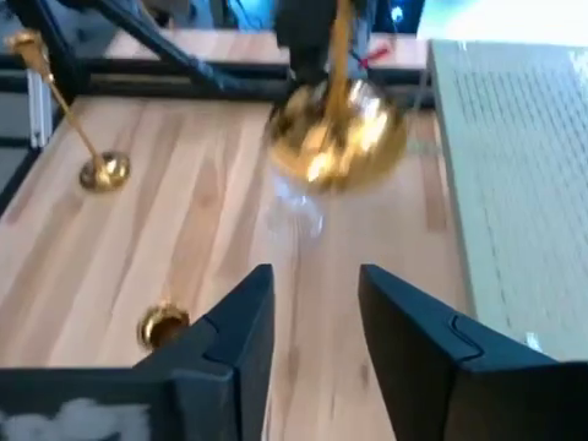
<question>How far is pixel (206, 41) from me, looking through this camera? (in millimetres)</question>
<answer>About 663 millimetres.</answer>
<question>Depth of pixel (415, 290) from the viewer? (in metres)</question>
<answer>Somewhere near 0.088 metres.</answer>
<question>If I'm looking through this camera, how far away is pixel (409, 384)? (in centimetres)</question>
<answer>Looks like 7.6 centimetres.</answer>
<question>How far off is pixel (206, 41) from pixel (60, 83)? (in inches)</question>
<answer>roughly 9.4 inches</answer>
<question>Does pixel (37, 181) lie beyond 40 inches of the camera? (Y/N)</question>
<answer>N</answer>
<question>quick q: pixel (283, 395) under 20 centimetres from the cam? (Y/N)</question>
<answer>N</answer>
